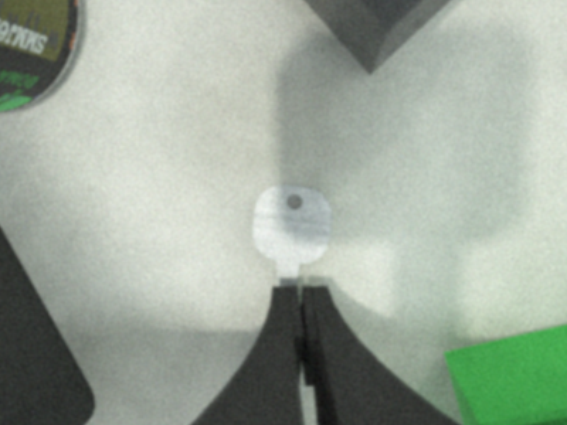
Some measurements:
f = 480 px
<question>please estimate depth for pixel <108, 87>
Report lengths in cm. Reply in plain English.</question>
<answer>From the viewpoint of this photo, pixel <108, 87> is 12.9 cm away.</answer>
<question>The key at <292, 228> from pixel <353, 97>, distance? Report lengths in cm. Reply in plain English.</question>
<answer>As the crow flies, the key at <292, 228> to pixel <353, 97> is 3.7 cm.</answer>
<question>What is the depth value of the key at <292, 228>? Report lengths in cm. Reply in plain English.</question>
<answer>The camera is separated from the key at <292, 228> by 12.5 cm.</answer>
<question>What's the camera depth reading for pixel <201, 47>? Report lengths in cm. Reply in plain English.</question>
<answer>Pixel <201, 47> is at a depth of 12.5 cm.</answer>
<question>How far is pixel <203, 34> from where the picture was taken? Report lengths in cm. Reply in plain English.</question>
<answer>Pixel <203, 34> appears at a camera distance of 12.4 cm.</answer>
